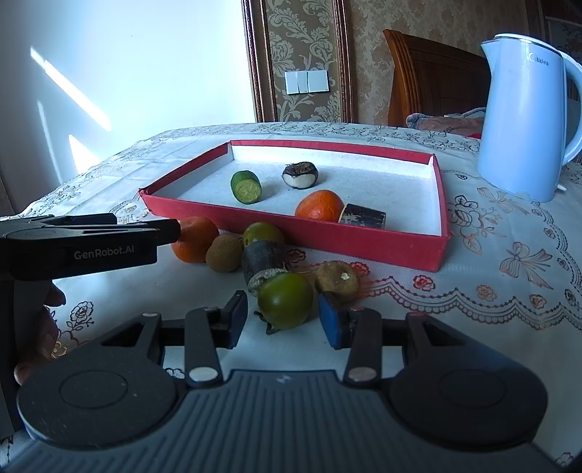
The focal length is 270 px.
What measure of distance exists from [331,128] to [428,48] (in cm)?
99.5

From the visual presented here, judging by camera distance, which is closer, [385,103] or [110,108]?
[110,108]

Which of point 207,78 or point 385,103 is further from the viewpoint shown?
point 385,103

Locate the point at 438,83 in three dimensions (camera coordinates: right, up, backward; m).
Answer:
(0.773, 0.728, -1.034)

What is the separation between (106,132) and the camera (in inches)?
33.46

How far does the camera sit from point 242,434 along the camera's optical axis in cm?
3.9

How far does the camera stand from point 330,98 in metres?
1.001

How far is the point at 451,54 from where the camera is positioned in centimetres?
102.8

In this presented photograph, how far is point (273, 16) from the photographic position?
0.767 metres

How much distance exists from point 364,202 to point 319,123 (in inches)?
16.91

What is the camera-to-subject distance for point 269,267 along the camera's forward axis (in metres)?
0.172

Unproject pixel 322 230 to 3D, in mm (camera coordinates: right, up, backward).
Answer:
(31, 0, -207)

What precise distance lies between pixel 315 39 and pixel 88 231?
1072 mm

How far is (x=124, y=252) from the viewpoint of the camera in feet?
0.426

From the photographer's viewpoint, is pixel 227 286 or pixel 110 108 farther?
pixel 110 108

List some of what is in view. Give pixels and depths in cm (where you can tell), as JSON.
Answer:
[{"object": "pale blue kettle", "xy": [523, 120]}, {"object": "green round fruit", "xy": [286, 303], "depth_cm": 15.2}, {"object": "tablecloth", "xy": [473, 327], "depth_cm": 13.9}, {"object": "red tray", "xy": [327, 243], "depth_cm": 21.5}, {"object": "brown fruit", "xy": [337, 276], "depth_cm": 16.7}]

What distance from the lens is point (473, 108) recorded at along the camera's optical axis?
116.2cm

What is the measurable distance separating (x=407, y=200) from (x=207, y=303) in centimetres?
23.0
